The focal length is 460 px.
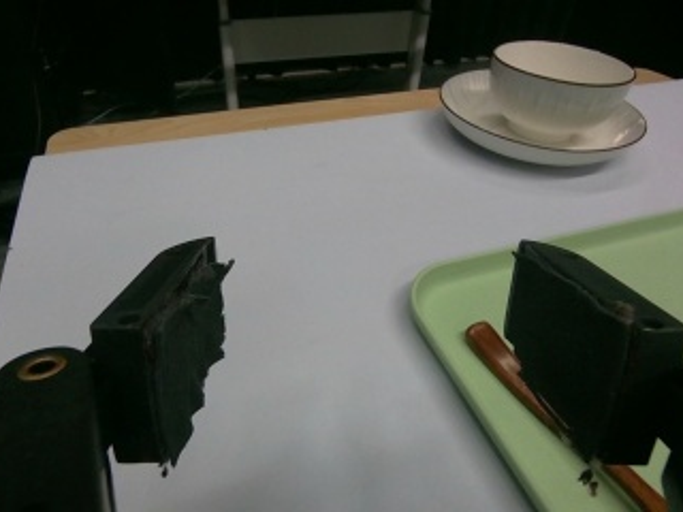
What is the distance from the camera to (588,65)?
0.428 m

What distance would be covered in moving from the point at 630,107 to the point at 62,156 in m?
0.501

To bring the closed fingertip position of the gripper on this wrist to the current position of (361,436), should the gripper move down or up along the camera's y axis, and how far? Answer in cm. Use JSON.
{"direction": "down", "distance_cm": 7.4}

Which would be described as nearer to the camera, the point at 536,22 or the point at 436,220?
the point at 436,220

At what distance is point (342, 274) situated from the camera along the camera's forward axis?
28.7 centimetres

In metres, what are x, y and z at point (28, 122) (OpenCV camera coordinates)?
(-0.825, -0.353, 1.172)

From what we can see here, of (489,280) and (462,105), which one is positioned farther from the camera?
(462,105)

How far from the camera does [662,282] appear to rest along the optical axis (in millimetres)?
295

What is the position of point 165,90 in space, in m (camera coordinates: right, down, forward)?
(-0.601, -0.565, 1.544)

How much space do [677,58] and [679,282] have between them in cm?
123.9

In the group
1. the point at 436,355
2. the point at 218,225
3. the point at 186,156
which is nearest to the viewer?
the point at 436,355

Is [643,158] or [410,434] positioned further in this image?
[643,158]

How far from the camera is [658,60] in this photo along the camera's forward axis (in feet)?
4.154

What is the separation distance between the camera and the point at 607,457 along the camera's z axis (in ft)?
0.253

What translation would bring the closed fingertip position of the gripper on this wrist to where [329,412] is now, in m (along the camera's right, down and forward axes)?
(-0.011, 0.066, 0.102)

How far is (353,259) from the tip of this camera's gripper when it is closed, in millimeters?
185

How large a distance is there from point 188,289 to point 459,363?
182 millimetres

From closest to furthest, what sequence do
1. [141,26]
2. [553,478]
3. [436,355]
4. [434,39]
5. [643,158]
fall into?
[553,478] → [436,355] → [643,158] → [141,26] → [434,39]

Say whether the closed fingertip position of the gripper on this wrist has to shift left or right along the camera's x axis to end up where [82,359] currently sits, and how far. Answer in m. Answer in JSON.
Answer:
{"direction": "left", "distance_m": 0.044}

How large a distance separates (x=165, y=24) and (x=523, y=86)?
4.581 ft

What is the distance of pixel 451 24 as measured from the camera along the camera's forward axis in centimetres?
230.5

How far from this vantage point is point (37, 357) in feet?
0.217

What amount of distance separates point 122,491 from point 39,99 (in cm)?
131.0

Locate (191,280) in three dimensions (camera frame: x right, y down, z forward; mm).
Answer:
(-28, 5, 86)

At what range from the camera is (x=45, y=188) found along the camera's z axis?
0.336m

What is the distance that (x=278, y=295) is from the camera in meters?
0.269
